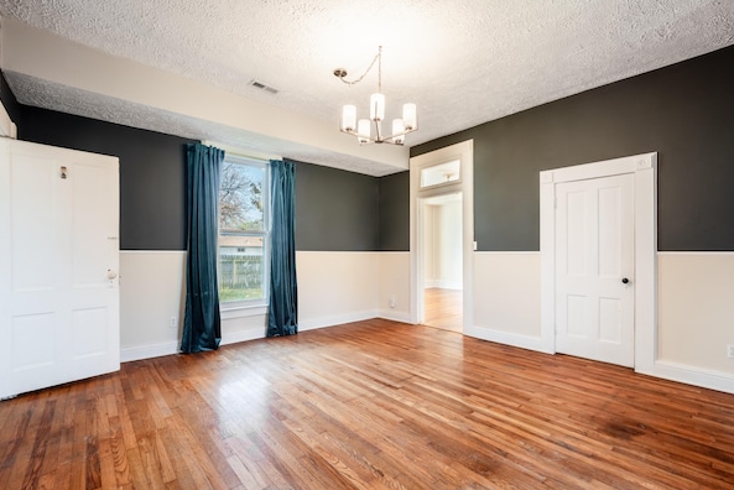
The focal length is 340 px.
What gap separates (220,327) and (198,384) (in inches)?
54.8

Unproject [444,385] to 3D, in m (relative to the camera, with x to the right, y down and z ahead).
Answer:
(0.73, 1.31, 3.08)

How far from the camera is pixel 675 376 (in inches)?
124

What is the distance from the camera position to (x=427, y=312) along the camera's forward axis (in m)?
6.82

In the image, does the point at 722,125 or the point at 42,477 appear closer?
the point at 42,477

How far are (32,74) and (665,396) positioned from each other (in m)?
5.97

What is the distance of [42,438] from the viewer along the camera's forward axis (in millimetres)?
2230

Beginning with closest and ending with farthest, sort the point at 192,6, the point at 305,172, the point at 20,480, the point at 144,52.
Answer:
1. the point at 20,480
2. the point at 192,6
3. the point at 144,52
4. the point at 305,172

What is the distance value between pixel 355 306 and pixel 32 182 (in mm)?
4457

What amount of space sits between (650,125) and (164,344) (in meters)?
5.90

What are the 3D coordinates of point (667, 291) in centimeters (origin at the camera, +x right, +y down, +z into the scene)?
(295, 46, 324)

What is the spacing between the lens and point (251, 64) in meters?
3.33

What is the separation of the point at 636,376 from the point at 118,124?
6.15 m

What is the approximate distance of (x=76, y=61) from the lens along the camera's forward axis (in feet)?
9.93

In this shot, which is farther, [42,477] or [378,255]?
[378,255]

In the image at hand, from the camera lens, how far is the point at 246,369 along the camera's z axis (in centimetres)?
356

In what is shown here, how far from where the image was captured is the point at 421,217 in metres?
5.86

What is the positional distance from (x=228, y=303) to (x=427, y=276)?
23.9 ft

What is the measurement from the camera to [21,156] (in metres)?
2.95

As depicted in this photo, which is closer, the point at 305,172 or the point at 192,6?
the point at 192,6

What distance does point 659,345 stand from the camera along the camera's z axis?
10.8 feet

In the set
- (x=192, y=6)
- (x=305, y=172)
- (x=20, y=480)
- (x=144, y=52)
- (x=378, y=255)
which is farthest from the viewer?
(x=378, y=255)

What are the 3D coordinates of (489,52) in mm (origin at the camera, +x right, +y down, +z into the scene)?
(1128, -1764, 3099)
